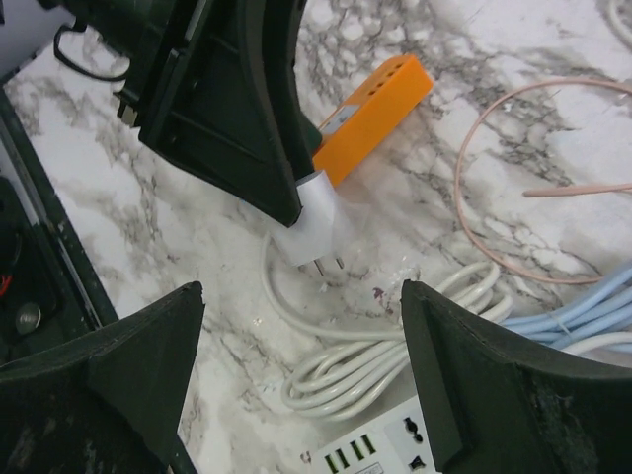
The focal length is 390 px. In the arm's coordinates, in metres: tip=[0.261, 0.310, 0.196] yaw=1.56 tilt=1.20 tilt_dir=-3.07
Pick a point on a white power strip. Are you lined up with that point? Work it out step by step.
White power strip: pixel (389, 444)
Where the gripper would land if it went straight down: (362, 330)
Error right in the image: about 0.020 m
Error up in the image: about -0.077 m
Image right, in the arm's axes = (cos(yaw), sin(yaw)) = (cos(1.56), sin(1.56)) = (0.011, 1.000)
Image up, in the arm's axes = (-sin(yaw), cos(yaw)) = (-1.000, 0.011)
Move = error right * image right + error up * image up = 0.020 * (0.011, 1.000) + (-0.077) * (-1.000, 0.011) = (0.077, 0.019) m
Goal = tip + move = (0.261, 0.310) + (0.077, 0.019) = (0.338, 0.329) m
Length of the move = sqrt(0.077^2 + 0.019^2) = 0.079 m
Lined up (within 0.02 m)? 0.079 >= 0.02, so no
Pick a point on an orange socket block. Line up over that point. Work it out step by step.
Orange socket block: pixel (400, 83)
Where the gripper would land if it went straight down: (362, 330)
Error right in the image: about 0.047 m
Error up in the image: about 0.187 m
Image right, in the arm's axes = (cos(yaw), sin(yaw)) = (cos(1.56), sin(1.56)) = (0.011, 1.000)
Image up, in the arm's axes = (-sin(yaw), cos(yaw)) = (-1.000, 0.011)
Move = error right * image right + error up * image up = 0.047 * (0.011, 1.000) + 0.187 * (-1.000, 0.011) = (-0.186, 0.049) m
Goal = tip + move = (0.261, 0.310) + (-0.186, 0.049) = (0.075, 0.359) m
Length of the move = sqrt((-0.186)^2 + 0.049^2) = 0.192 m
Lined up before moving (within 0.02 m)? 0.192 >= 0.02, so no
